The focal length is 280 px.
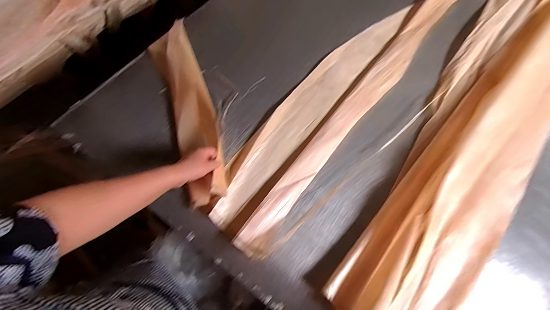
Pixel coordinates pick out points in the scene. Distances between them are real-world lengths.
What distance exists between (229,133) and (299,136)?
18.8 cm

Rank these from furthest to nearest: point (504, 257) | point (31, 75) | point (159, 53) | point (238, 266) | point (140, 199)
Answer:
point (31, 75)
point (159, 53)
point (504, 257)
point (238, 266)
point (140, 199)

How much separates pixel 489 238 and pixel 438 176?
0.180 meters

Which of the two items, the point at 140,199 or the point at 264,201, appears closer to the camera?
the point at 140,199

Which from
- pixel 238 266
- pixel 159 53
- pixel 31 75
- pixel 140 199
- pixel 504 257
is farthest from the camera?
pixel 31 75

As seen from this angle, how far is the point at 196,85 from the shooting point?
0.753 metres

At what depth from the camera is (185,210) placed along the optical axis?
2.073ft

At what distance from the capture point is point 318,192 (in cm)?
67.3

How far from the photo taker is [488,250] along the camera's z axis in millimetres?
628

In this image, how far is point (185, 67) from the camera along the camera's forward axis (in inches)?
30.79

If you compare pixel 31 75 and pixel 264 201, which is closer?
pixel 264 201

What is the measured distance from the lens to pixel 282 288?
0.586 m

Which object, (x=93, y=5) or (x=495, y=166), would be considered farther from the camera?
(x=93, y=5)

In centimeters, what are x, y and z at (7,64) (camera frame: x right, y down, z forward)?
(-113.9, -38.6, 117.4)

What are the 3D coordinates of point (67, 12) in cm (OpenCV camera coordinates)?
(-95.8, -65.8, 127.0)

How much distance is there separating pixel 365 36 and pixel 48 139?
161.8cm

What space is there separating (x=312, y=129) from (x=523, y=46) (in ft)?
2.682

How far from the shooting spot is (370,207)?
661 mm

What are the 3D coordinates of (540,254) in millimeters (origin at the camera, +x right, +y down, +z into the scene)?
(661, 248, 687)

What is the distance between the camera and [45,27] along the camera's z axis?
1228 mm

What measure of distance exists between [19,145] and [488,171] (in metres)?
1.979

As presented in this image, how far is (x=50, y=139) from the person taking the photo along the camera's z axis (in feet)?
4.779

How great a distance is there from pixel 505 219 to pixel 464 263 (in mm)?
175
